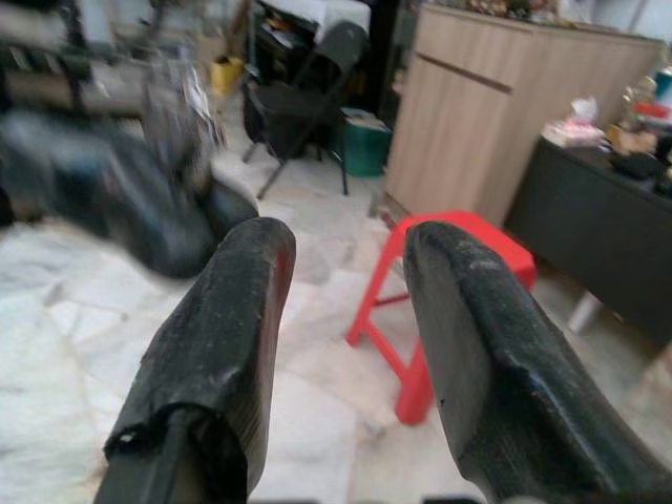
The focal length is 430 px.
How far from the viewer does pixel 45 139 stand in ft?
0.436

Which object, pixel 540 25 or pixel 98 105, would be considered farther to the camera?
pixel 540 25

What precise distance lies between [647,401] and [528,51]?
3.200ft

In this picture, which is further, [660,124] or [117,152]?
[660,124]

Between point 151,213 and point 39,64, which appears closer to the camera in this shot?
point 151,213

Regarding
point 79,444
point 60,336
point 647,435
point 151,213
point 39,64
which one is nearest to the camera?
point 151,213

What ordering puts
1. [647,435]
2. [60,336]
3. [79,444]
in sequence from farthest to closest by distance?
[60,336] > [79,444] > [647,435]

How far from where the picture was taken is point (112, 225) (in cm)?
12.8

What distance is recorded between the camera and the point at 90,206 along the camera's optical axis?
0.127 meters

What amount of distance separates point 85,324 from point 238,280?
1.329 m

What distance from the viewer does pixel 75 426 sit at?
3.117ft

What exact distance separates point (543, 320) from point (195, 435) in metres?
0.058

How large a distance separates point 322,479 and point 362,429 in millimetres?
160

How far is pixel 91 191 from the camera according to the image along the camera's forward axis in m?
0.126

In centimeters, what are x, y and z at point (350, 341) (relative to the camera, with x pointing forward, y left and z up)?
(125.1, -3.9, -29.1)

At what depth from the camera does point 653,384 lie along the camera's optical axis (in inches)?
22.56

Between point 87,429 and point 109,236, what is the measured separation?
3.429ft

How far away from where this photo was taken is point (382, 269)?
43.18 inches

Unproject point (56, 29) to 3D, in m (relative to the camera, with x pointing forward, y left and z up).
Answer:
(0.163, 0.109, 0.083)

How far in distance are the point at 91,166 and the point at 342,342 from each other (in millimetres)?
1184

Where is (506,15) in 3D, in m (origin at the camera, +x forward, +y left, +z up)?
(1.302, -0.526, 0.708)

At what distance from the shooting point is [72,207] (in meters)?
0.130

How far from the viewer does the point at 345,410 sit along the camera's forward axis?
1.077 metres
